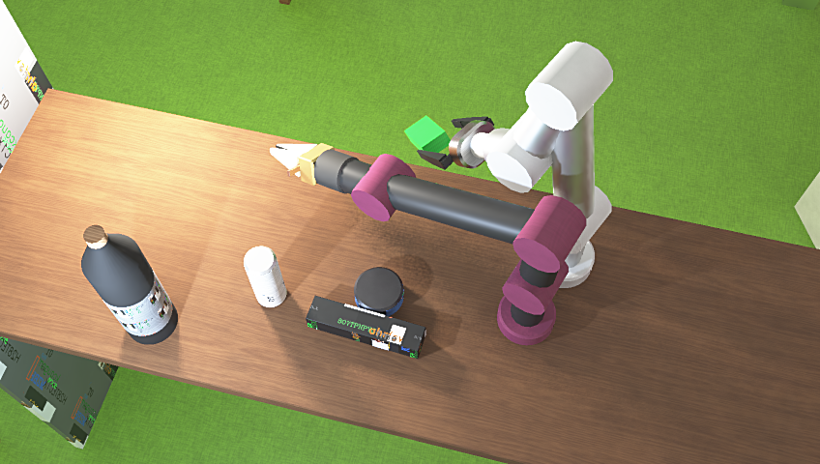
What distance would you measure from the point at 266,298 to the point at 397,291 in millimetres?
222

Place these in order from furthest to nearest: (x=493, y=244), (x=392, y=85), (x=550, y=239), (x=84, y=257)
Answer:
(x=392, y=85)
(x=493, y=244)
(x=84, y=257)
(x=550, y=239)

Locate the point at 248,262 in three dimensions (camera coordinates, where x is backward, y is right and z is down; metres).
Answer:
(-1.424, -0.261, 0.049)

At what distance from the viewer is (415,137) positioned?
1.56m

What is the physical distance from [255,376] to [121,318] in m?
0.24

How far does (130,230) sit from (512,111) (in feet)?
4.86

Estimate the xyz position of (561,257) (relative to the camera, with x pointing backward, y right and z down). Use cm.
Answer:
(-120.8, 20.7, 3.5)

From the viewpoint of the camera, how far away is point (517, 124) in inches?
51.68

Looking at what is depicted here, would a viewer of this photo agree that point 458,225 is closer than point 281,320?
Yes

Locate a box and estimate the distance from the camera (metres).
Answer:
(366, 327), 1.472 metres

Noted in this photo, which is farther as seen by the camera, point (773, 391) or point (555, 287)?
point (773, 391)

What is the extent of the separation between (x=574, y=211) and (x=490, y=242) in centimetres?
37.6

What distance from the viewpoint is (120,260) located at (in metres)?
1.29

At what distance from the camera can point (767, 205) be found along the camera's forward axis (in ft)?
8.53

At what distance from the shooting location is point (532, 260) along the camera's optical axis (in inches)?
49.07

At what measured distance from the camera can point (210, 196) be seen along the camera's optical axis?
1642 millimetres

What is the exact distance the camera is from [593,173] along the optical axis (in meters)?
1.32

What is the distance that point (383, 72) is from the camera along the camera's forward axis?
2855 mm
